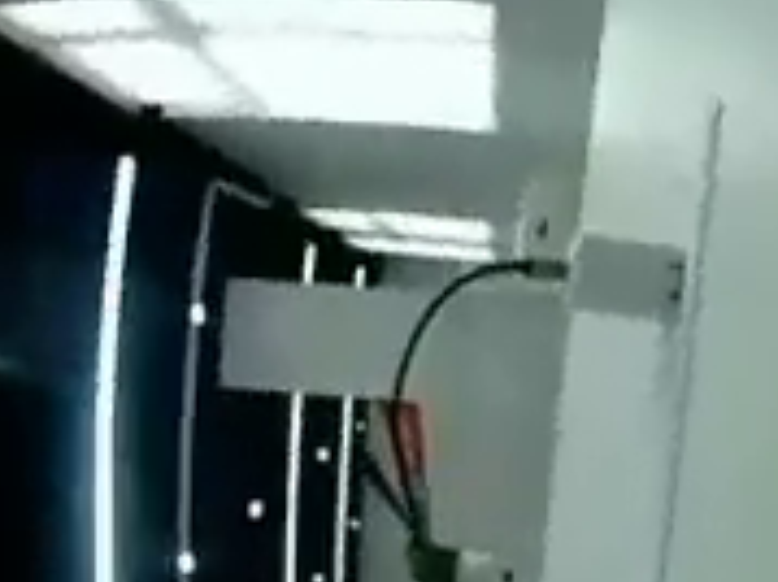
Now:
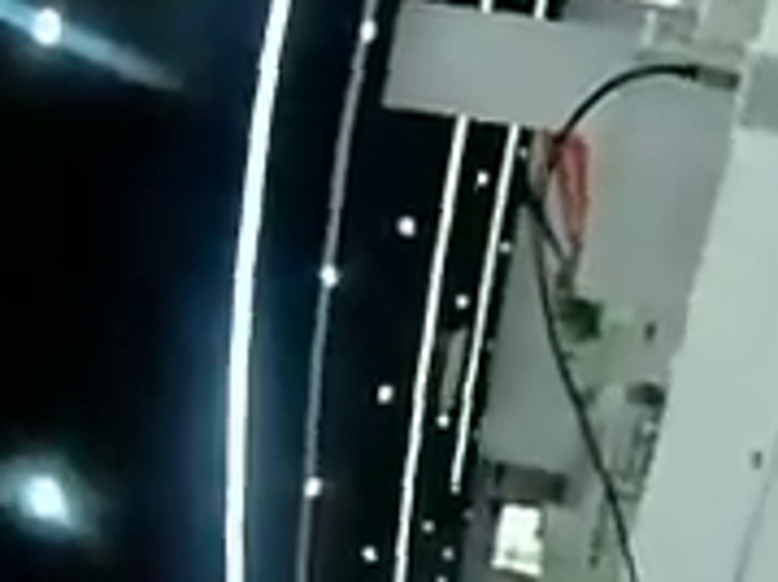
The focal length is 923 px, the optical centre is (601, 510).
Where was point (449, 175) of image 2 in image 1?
[291, 454]
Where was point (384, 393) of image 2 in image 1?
out of view
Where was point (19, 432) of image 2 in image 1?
out of view
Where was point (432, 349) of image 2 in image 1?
out of view
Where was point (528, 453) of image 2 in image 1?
out of view
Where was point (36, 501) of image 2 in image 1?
out of view
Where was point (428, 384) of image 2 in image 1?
out of view
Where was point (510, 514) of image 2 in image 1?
out of view
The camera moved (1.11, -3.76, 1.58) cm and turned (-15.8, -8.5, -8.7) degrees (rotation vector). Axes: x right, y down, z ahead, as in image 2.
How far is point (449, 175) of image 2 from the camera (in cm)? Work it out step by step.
Match in image 1: (291, 454)
Lens distortion: too large to triangulate
Estimated depth ≈ 564.2 cm
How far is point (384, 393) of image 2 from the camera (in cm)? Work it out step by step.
Match in image 1: out of view, so can't triangulate
Estimated depth ≈ 583.4 cm
